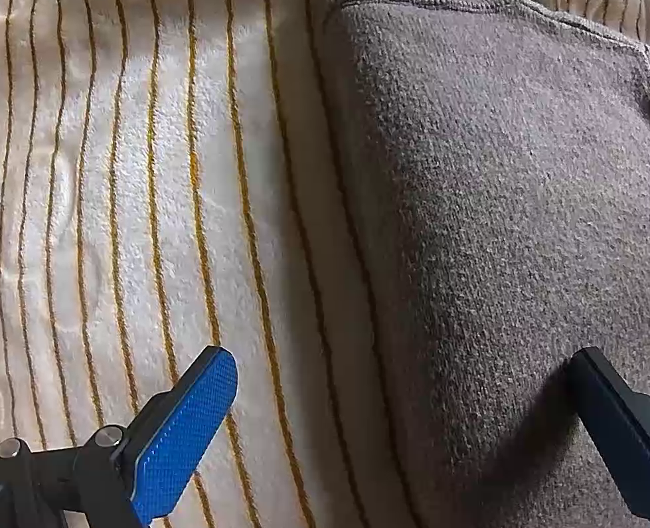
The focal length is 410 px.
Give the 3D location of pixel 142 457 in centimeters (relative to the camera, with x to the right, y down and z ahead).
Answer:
(-3.9, 4.0, 7.2)

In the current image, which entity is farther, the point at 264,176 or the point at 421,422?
the point at 264,176

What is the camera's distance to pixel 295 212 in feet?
0.514

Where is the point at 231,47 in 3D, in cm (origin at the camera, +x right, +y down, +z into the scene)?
(-4.8, -9.8, 16.8)

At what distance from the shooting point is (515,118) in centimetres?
12.0

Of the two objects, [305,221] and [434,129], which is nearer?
[434,129]

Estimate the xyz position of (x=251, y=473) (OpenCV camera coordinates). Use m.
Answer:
(-0.030, 0.077, 0.135)

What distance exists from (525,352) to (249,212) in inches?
4.35

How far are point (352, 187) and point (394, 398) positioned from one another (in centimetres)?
7.7

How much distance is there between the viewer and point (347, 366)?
142mm

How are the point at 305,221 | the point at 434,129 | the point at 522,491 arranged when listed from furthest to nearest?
the point at 305,221
the point at 434,129
the point at 522,491

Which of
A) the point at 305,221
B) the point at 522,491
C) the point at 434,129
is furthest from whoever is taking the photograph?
the point at 305,221

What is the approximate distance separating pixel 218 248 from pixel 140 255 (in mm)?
34

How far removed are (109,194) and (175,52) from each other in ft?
0.238

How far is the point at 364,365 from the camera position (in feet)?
0.466

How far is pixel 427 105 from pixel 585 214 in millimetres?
63

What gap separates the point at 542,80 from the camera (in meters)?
0.129

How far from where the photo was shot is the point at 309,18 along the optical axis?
0.556ft

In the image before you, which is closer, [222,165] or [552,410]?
[552,410]

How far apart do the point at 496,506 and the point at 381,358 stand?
0.212ft

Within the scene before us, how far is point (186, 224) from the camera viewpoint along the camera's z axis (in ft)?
0.509

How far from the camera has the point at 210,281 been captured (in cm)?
15.1

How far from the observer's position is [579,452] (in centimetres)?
9.1
